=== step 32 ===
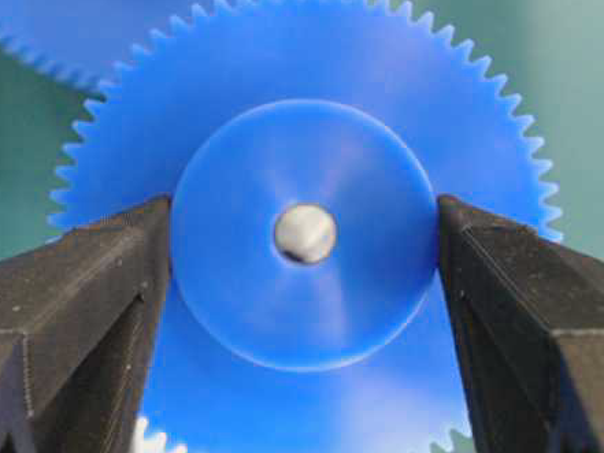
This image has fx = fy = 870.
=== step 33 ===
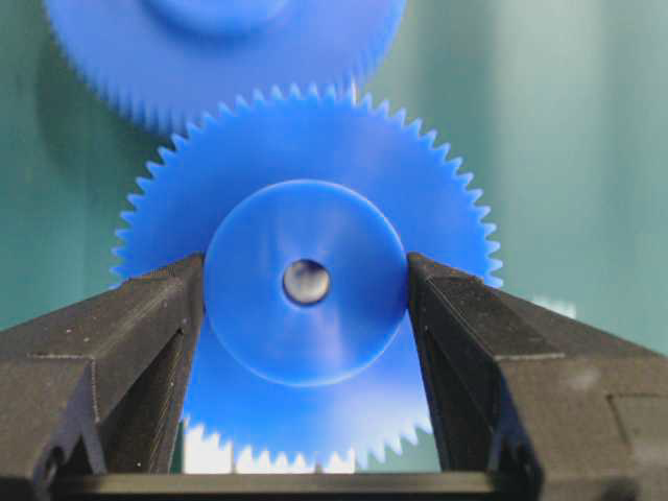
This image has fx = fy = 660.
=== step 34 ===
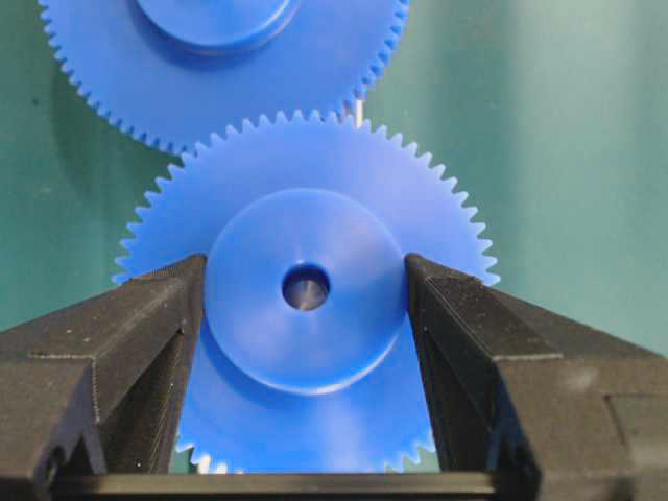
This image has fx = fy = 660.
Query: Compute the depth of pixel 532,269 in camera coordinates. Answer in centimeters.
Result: ~24.3 cm
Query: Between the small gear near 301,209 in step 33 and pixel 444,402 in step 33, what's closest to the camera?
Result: pixel 444,402 in step 33
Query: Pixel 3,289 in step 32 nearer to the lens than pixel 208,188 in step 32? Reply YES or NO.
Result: YES
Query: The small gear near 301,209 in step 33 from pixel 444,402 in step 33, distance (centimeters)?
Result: ~5.3 cm
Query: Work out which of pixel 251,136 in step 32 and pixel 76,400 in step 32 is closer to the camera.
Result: pixel 76,400 in step 32
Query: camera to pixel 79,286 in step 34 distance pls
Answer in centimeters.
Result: ~24.8 cm
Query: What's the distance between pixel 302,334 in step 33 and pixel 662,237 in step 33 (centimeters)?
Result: ~15.6 cm
